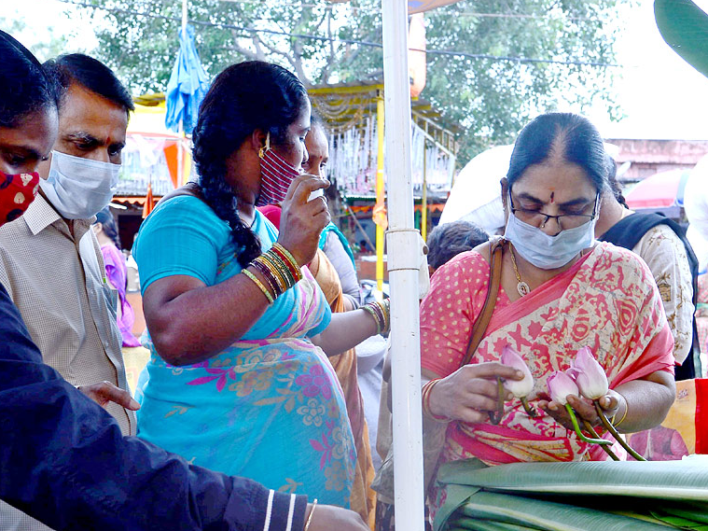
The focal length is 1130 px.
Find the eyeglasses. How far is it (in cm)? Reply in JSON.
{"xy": [559, 216], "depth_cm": 186.5}
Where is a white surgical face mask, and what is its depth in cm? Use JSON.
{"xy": [548, 244], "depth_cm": 187.4}
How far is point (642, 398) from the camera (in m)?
1.867
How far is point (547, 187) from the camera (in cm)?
186.8
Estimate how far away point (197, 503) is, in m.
1.241
